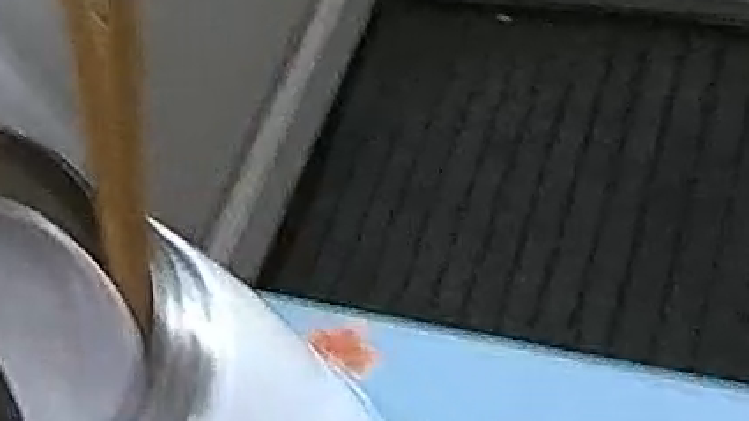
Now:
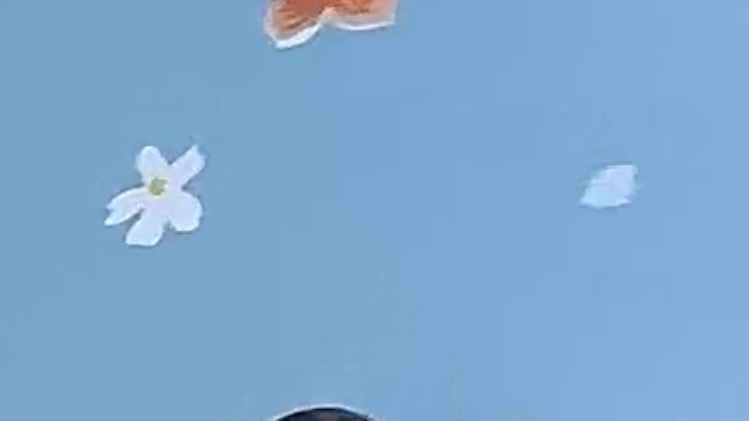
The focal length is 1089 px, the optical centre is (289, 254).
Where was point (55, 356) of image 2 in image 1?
out of view
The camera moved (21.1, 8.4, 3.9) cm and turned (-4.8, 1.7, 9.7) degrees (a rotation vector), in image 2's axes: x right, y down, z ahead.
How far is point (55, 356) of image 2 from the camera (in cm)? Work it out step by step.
Match in image 1: out of view, so can't triangulate
Depth by eye ≈ 17.7 cm
